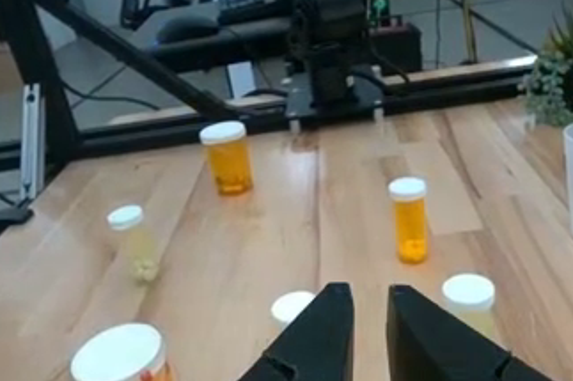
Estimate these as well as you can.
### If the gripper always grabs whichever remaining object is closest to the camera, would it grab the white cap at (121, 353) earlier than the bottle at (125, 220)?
yes

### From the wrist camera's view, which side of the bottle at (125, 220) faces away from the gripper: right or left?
left

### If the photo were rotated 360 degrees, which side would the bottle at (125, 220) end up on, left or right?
left

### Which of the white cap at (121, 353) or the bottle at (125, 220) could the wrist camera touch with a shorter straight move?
the white cap

